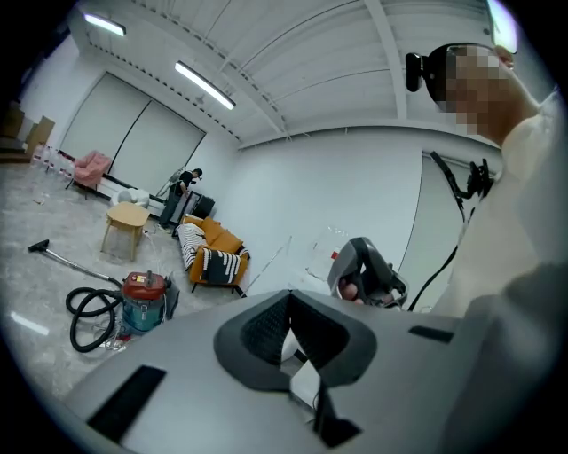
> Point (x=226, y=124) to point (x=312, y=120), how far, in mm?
2331 millimetres.
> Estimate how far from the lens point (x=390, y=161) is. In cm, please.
111.5 centimetres.
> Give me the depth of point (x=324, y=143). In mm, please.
1733 millimetres.
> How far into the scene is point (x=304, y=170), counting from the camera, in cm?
177.9 centimetres.
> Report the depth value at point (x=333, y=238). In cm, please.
105.2 centimetres.
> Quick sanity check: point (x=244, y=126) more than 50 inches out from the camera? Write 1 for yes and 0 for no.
1
